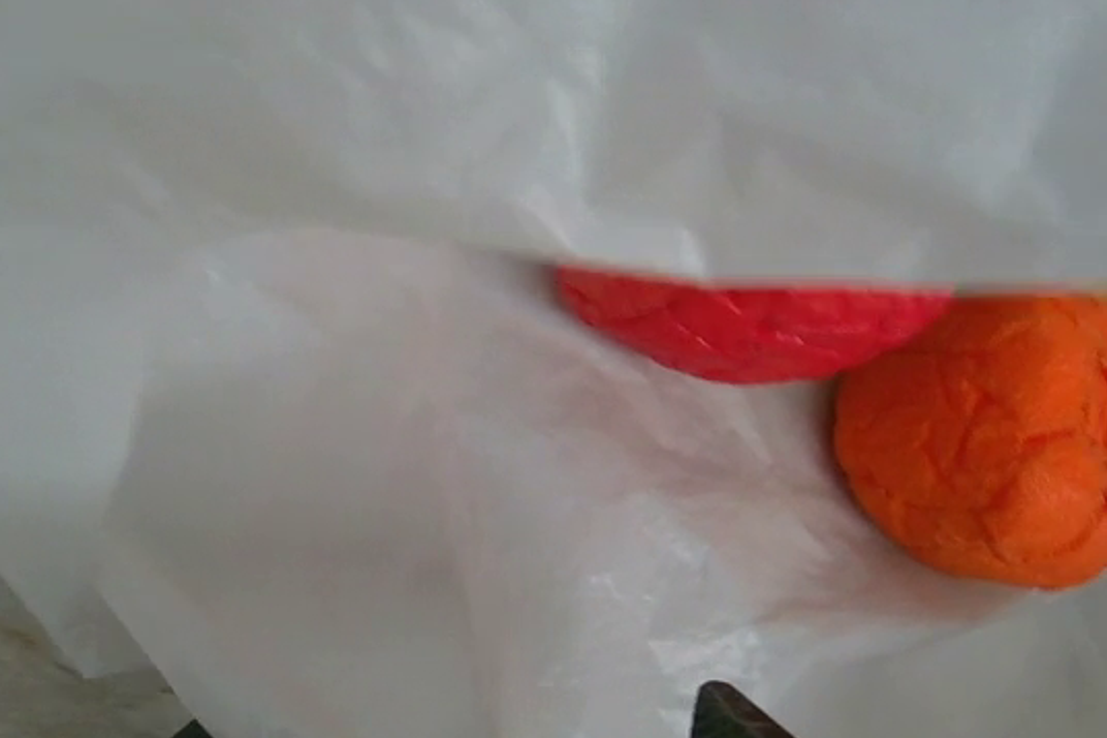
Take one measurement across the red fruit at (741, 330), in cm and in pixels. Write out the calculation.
Real size: about 5.2 cm
Edges: (584, 320), (903, 342)
Size in pixels = sqrt((903 - 584)^2 + (342 - 320)^2) = 320 px
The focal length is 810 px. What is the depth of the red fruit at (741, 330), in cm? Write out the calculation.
Depth = focal length * real size / size in pixels = 810 * 5.2 / 320 = 13.2 cm
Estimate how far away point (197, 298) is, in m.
0.114
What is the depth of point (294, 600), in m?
0.114
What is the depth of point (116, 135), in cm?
11.1
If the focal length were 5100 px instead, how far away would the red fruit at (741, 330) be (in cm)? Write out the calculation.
Depth = focal length * real size / size in pixels = 5100 * 5.2 / 320 = 82.9 cm
